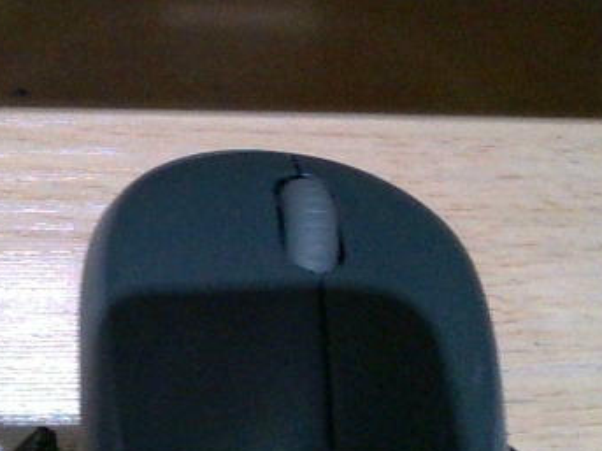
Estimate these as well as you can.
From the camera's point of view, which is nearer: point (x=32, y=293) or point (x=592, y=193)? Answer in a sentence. Looking at point (x=32, y=293) and point (x=592, y=193), what sits nearer the lens is point (x=32, y=293).
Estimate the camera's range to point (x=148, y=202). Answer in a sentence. As far as I can tell, point (x=148, y=202) is 0.091 metres from the camera.
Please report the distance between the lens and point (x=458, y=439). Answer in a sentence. The distance from the camera to point (x=458, y=439) comes out to 0.082 metres.
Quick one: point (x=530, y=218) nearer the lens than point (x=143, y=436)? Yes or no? no
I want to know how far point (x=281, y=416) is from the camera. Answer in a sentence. Measured from the camera, point (x=281, y=416) is 0.078 metres away.
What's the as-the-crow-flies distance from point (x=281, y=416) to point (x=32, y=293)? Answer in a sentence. The distance from point (x=281, y=416) to point (x=32, y=293) is 0.050 metres.
